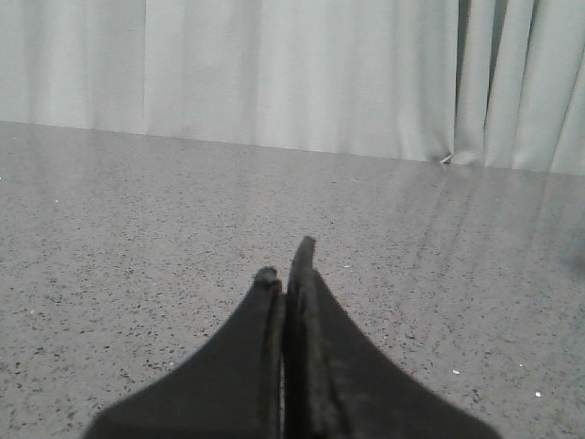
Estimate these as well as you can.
Point (402, 261) sits 40.5 cm from the camera.
The photo places point (50, 421) at a depth of 21.1 cm.
Checking point (150, 236) against the pale curtain at (292, 66), the one with less depth is point (150, 236).
Looking through the camera, point (172, 116) is about 76.1 cm away.
